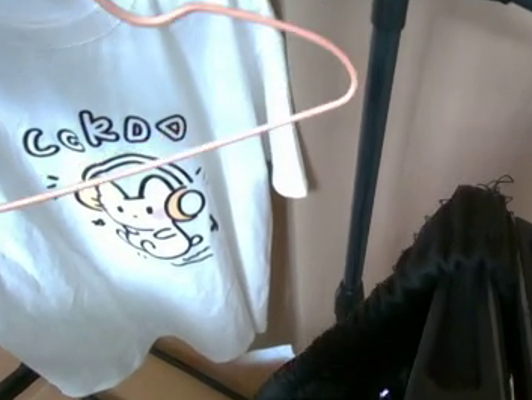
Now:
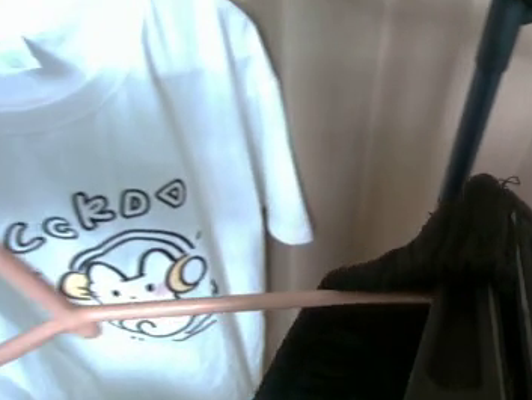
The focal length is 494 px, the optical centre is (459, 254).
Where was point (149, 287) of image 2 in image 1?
[149, 210]
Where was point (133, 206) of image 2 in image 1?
[135, 132]
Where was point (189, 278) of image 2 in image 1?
[187, 209]
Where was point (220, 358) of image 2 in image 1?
[217, 290]
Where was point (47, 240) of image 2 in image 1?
[61, 149]
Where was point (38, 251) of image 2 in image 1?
[53, 157]
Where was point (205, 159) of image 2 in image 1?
[208, 100]
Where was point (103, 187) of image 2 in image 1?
[107, 110]
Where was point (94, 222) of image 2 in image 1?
[99, 140]
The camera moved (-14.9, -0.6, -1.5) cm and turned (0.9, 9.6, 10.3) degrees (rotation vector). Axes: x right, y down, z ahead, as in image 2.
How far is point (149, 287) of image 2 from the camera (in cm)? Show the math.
Match in image 1: (149, 210)
Lens distortion: small
With the camera's turn undone = (149, 210) rotated by (-0.9, -9.6, -10.3) degrees = (17, 284)
Disparity in x = 17 - 149 = -132 px
Pixels from centre = 17 - 459 = -442 px
Depth = (focal length · move right - pixels from centre · move ahead) / disparity = (494 · (-14.9) - (-442) · (-1.5)) / (-132) = (-7360.6 - 663) / (-132) = -8023.6 / (-132) = 60.8 cm
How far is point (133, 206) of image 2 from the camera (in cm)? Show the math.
Match in image 1: (135, 132)
Lens distortion: small
With the camera's turn undone = (135, 132) rotated by (-0.9, -9.6, -10.3) degrees = (-17, 200)
Disparity in x = -17 - 133 = -150 px
Pixels from centre = -17 - 459 = -476 px
Depth = (focal length · move right - pixels from centre · move ahead) / disparity = (494 · (-14.9) - (-476) · (-1.5)) / (-150) = (-7360.6 - 714) / (-150) = -8074.6 / (-150) = 53.8 cm
